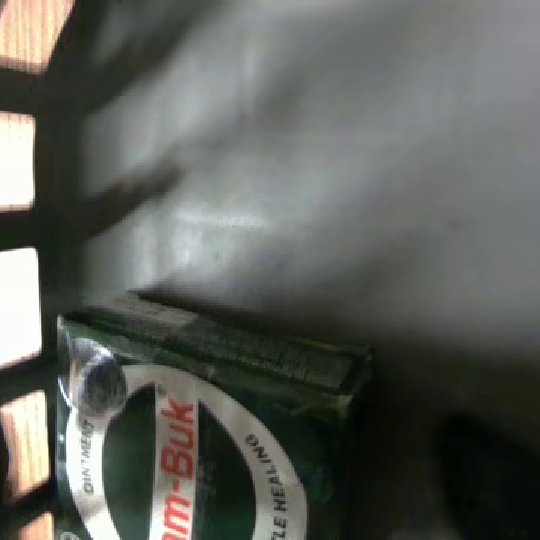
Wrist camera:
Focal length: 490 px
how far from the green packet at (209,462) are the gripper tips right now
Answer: That's about 0.4 cm.
